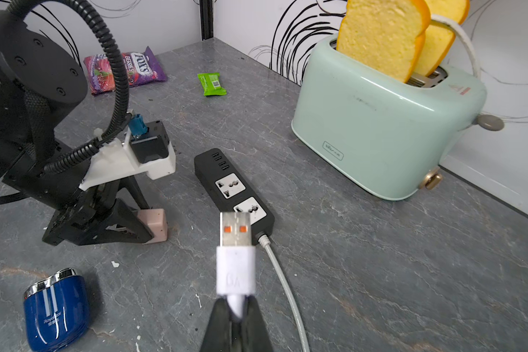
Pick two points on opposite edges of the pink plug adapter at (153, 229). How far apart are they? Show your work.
Real size: about 4.2 cm
Endpoints: (150, 209), (156, 242)
Size in the image = sqrt((156 - 150)^2 + (242 - 209)^2) = 34 px
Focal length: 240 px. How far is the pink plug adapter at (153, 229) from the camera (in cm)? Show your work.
Depth = focal length * real size / size in the image = 240 * 4.2 / 34 = 29.6 cm
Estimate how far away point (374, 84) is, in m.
0.31
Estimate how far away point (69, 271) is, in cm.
27.4
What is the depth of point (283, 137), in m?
0.48
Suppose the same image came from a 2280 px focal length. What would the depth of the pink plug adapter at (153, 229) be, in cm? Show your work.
Depth = focal length * real size / size in the image = 2280 * 4.2 / 34 = 281.6 cm
